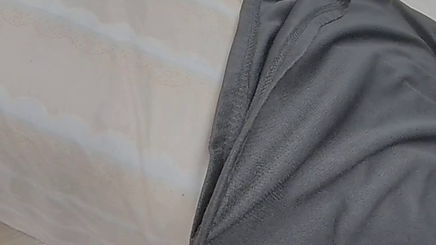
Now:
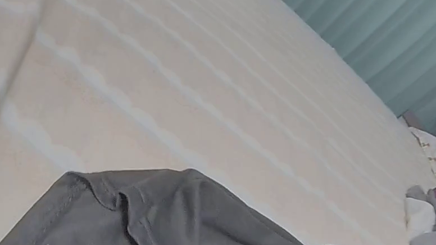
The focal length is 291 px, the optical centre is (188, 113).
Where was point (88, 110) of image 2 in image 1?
out of view
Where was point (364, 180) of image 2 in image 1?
out of view
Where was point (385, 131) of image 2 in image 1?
out of view
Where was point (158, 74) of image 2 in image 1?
out of view
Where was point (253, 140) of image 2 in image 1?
out of view
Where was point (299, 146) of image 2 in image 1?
out of view
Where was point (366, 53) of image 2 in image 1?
out of view
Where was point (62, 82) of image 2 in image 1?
out of view
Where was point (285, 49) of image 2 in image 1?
out of view
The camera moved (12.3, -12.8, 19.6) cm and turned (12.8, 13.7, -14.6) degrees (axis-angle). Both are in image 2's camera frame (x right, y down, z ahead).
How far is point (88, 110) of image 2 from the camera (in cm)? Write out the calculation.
In image 1: out of view, so can't triangulate
Depth by eye ≈ 21.1 cm
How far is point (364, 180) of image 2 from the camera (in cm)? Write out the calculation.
In image 1: out of view, so can't triangulate
Depth by eye ≈ 45.5 cm
